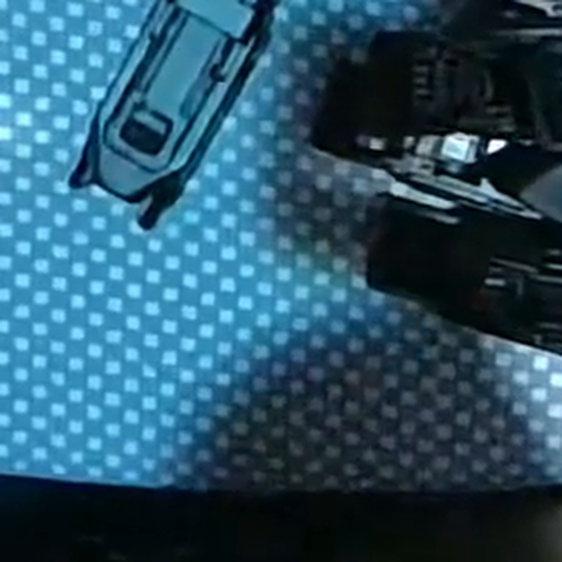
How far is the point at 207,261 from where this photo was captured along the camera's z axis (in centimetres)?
26.8

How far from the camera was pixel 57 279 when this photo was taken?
0.886 ft

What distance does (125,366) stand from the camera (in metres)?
0.27

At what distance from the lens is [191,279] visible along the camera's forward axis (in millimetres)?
269

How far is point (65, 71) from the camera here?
265 mm

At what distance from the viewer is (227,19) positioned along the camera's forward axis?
249mm

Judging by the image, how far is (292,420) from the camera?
27.2 cm

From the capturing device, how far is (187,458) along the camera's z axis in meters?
0.27

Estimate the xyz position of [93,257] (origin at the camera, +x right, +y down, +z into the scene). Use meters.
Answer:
(-0.039, -0.005, 0.269)

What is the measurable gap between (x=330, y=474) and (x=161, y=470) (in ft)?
0.12

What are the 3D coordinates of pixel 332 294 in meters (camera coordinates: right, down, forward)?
(0.011, 0.003, 0.267)

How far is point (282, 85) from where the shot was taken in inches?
10.33

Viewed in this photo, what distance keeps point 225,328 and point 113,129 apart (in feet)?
0.16

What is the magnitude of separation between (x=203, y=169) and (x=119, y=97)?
2.4 centimetres

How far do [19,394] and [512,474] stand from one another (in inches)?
4.21

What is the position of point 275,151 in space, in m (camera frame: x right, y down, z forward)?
(-0.001, -0.027, 0.264)

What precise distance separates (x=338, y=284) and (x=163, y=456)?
5.3cm
